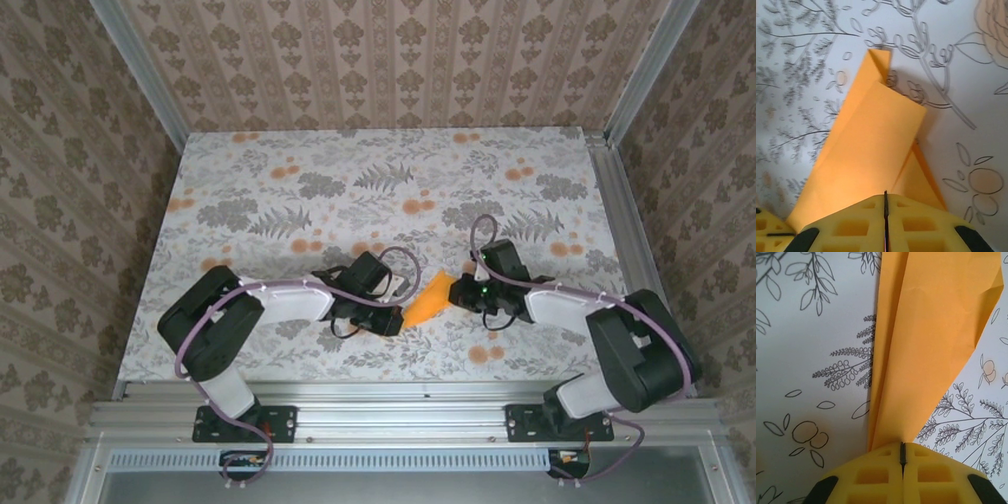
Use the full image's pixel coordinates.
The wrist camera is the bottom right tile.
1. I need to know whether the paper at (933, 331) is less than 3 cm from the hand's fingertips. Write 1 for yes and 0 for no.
0
